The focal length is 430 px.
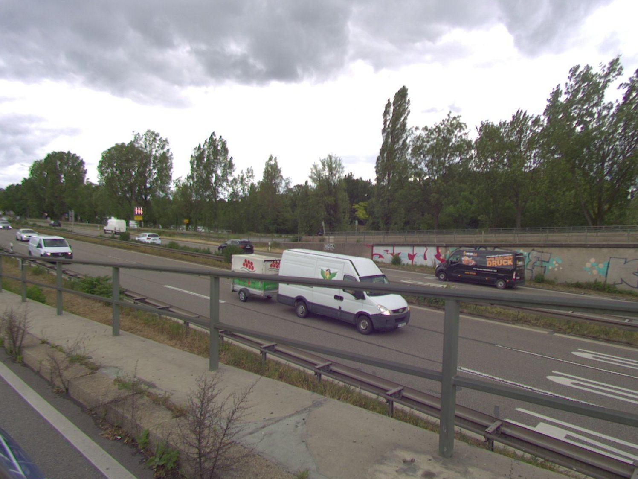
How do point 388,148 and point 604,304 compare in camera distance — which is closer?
point 604,304

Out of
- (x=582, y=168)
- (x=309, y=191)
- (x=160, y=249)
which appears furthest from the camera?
(x=309, y=191)

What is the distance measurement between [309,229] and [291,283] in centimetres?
5118

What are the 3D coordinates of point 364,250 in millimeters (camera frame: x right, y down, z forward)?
(4587, 1064, 42612)

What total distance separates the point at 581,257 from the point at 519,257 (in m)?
5.82

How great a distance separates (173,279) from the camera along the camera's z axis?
1080 inches

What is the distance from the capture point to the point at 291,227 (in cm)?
7747

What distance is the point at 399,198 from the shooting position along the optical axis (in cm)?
4922

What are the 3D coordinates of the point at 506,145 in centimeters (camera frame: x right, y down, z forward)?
(1676, -819, 3719)

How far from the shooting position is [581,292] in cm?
2714

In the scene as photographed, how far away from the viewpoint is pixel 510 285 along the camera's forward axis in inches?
1075

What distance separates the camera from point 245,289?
2112cm

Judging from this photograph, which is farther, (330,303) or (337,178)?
(337,178)

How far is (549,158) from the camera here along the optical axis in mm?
34741

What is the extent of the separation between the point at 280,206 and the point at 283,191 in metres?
4.10

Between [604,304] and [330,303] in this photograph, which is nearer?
[330,303]

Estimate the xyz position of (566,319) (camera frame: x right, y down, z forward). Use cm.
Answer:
(1003, 314, 1679)

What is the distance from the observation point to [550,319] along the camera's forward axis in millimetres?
17426

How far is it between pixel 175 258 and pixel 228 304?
20574 millimetres

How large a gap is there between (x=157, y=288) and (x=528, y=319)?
18835mm

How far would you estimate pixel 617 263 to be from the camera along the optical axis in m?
27.5

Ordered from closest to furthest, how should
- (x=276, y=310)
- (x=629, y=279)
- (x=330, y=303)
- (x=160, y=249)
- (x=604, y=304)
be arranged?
(x=330, y=303)
(x=276, y=310)
(x=604, y=304)
(x=629, y=279)
(x=160, y=249)

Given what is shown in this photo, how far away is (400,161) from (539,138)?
945 inches
